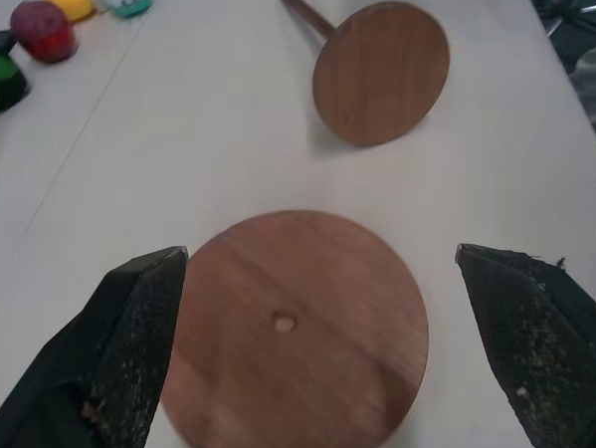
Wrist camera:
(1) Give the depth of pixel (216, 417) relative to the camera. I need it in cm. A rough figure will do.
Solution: 18cm
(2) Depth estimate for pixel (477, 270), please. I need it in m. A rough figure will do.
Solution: 0.09m
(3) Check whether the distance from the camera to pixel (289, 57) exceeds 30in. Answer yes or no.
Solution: No
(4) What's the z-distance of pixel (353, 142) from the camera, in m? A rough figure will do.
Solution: 0.27m
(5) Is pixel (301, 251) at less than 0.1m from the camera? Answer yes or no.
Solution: No
